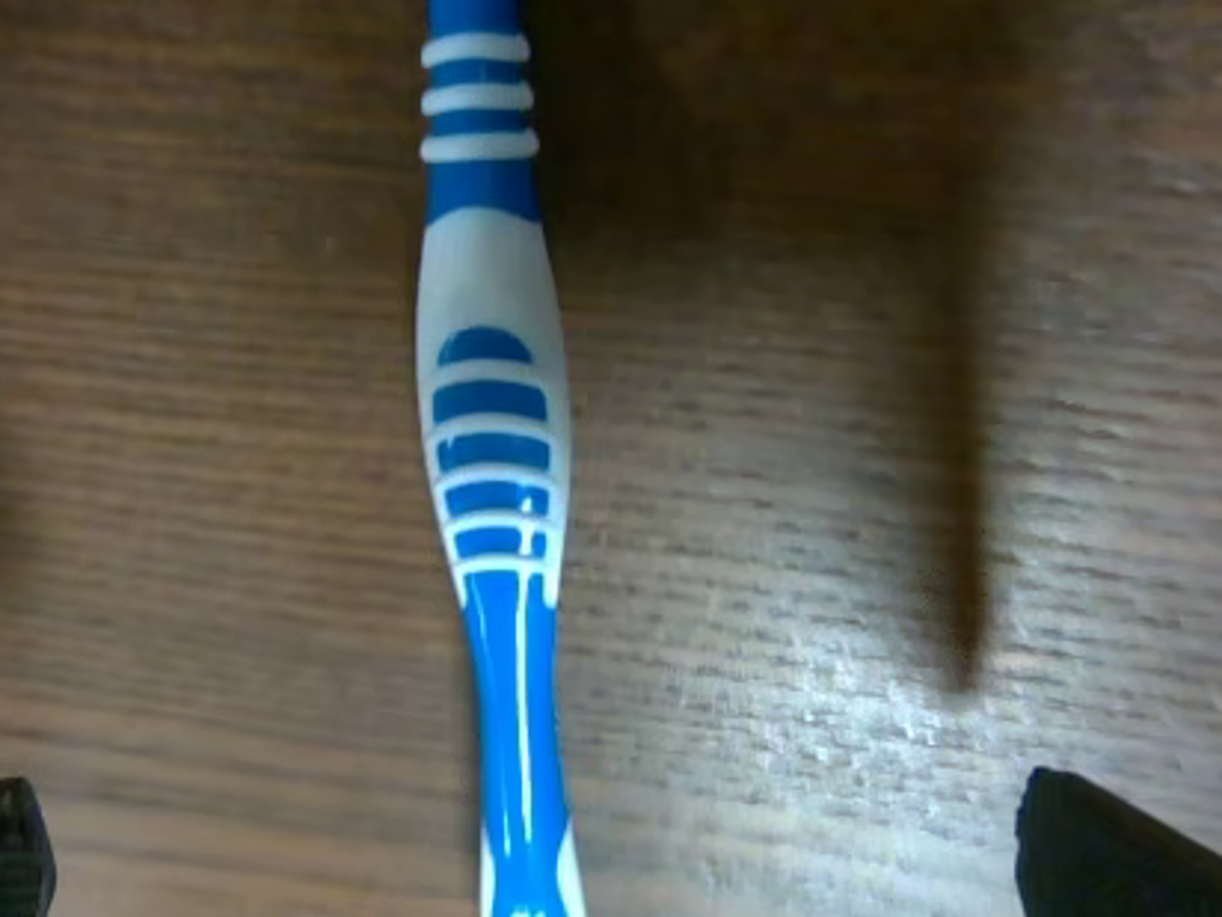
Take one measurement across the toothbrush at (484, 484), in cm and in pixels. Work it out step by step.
Actual size ≈ 1.2 cm
Endpoints: (430, 488), (567, 479)
Apparent size = √((567 − 430)² + (488 − 479)²) = 137 px
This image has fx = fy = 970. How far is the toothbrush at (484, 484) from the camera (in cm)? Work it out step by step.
Distance from the camera = focal length × actual size / apparent size = 970 × 1.2 / 137 = 8.5 cm
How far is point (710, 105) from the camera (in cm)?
8.0
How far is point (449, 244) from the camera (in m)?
0.078
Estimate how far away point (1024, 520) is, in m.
0.094
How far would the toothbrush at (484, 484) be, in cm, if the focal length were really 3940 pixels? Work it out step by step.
Distance from the camera = focal length × actual size / apparent size = 3940 × 1.2 / 137 = 34.5 cm
